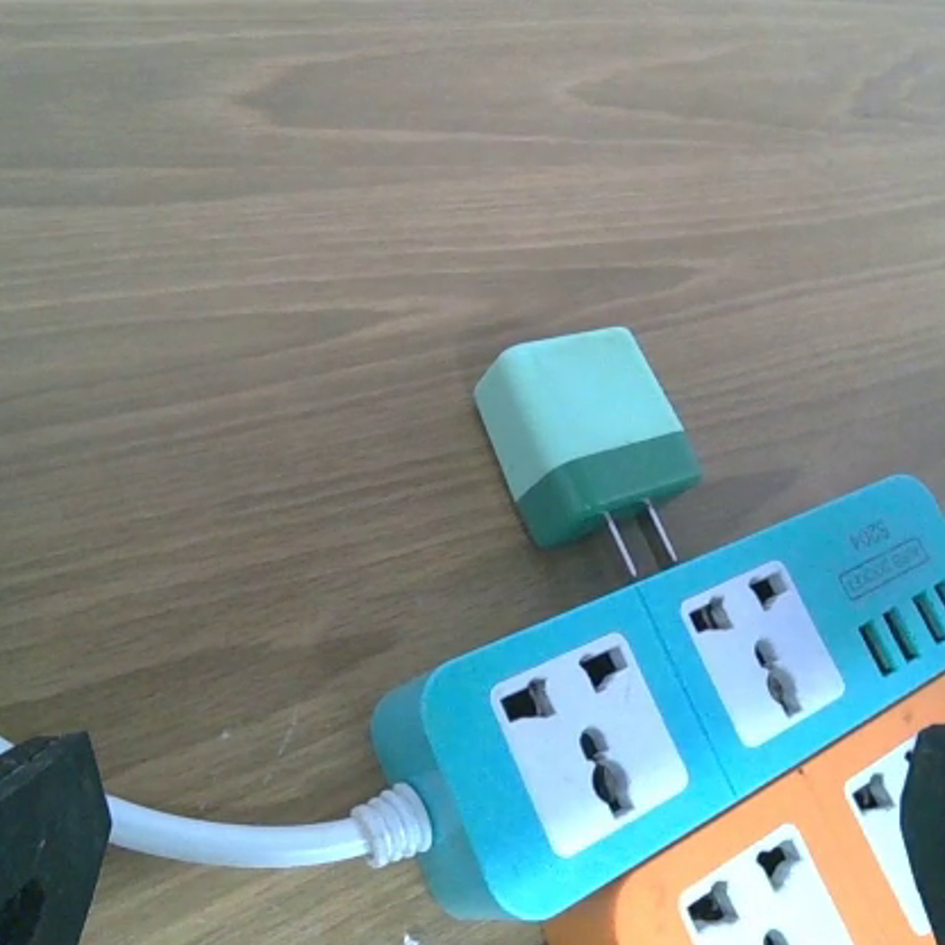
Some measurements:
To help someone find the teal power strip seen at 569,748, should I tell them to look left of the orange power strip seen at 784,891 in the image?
Yes
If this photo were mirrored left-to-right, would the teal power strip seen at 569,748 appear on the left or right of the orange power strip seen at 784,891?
Right
